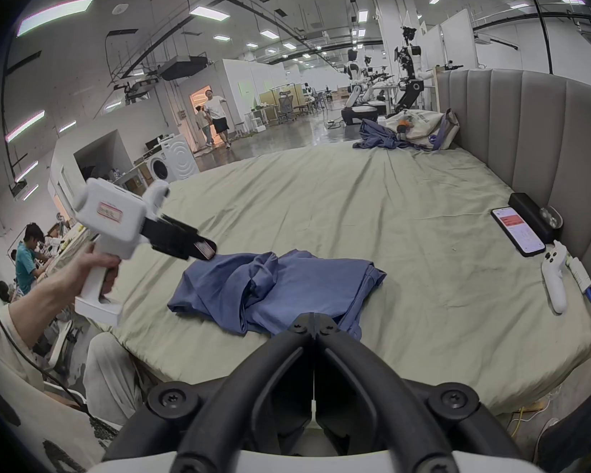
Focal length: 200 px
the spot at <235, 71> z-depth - 5.4 m
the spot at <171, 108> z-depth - 5.7 m
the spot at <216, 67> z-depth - 5.1 m
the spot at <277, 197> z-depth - 0.6 m
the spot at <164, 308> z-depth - 0.4 m
